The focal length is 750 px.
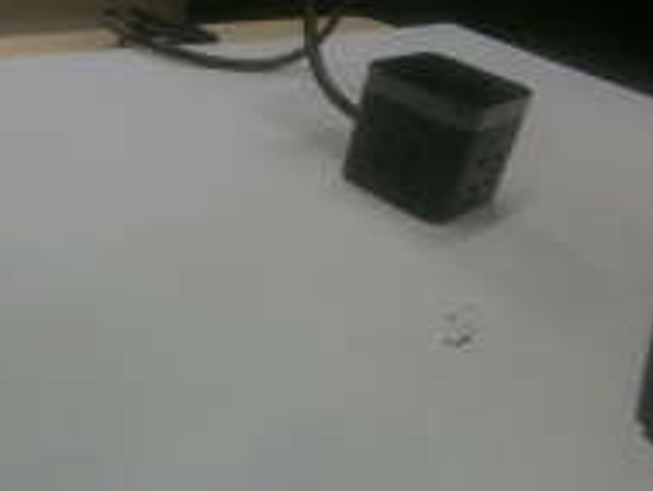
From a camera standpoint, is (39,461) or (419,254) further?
(419,254)

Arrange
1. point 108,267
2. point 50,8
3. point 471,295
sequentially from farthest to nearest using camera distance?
point 50,8, point 471,295, point 108,267

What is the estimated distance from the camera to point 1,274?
238 mm

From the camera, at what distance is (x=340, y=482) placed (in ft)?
0.654

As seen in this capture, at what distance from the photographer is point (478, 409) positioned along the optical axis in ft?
0.789

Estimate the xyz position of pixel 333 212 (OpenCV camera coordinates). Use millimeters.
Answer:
(2, -14, 335)

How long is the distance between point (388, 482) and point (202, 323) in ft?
0.259

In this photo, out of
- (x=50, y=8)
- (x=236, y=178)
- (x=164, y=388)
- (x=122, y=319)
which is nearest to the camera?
(x=164, y=388)

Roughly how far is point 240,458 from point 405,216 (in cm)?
17.6

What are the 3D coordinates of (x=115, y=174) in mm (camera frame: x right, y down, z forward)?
(-92, -31, 317)

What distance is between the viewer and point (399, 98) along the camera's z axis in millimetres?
333

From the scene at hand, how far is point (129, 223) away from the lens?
28.7 centimetres

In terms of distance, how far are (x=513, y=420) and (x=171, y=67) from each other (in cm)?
30.8

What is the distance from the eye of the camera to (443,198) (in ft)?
1.118

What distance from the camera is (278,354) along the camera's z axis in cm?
23.9

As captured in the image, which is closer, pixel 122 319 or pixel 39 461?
pixel 39 461

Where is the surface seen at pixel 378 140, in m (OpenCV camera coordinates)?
(0.022, -0.047, 0.345)

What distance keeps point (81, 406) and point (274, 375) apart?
6.0cm

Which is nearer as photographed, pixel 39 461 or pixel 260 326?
pixel 39 461

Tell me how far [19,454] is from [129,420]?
0.101ft

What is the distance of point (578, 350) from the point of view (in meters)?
0.284

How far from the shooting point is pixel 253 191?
0.335m

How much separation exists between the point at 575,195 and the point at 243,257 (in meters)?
0.211
